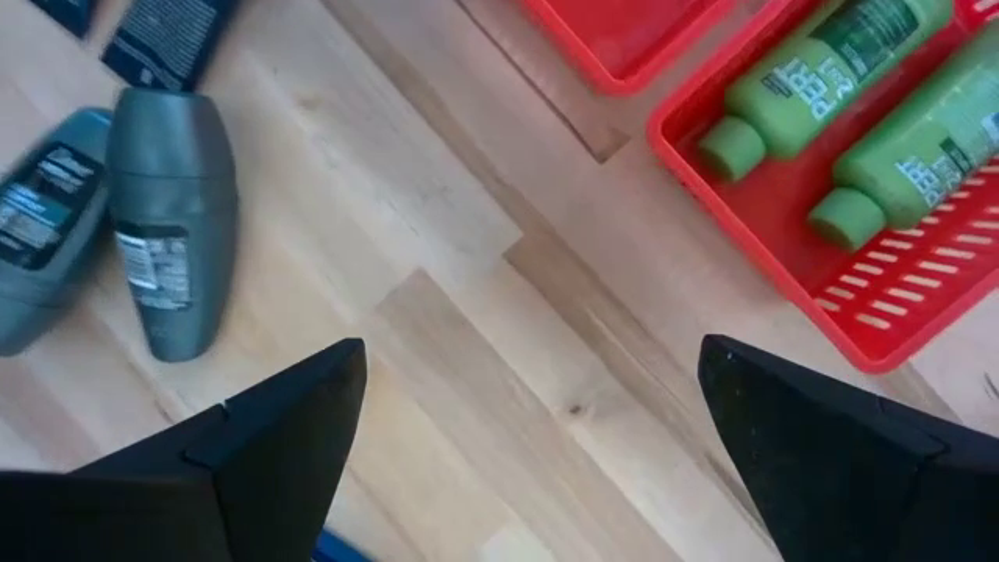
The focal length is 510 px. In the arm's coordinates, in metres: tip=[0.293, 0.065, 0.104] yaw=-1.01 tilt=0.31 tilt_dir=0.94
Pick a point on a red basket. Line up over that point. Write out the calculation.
Red basket: pixel (750, 188)
Spot straight below the gripper: (552, 303)
Gap right in the picture ≈ 0.082 m
Gap up in the picture ≈ 0.049 m
Picture right, in the arm's axes = (cos(yaw), sin(yaw)) = (cos(-1.01), sin(-1.01)) = (0.532, -0.847)
Picture up, in the arm's axes = (-sin(yaw), cos(yaw)) = (0.847, 0.532)
Move = gap right × picture right + gap up × picture up = 0.082 × (0.532, -0.847) + 0.049 × (0.847, 0.532) = (0.085, -0.043) m
Target = tip + move = (0.293, 0.065) + (0.085, -0.043) = (0.378, 0.022) m
Distance to move = √(0.085² + (-0.043)²) = 0.095 m
Already lined up (within 0.02 m)? 0.095 ≥ 0.02, so no
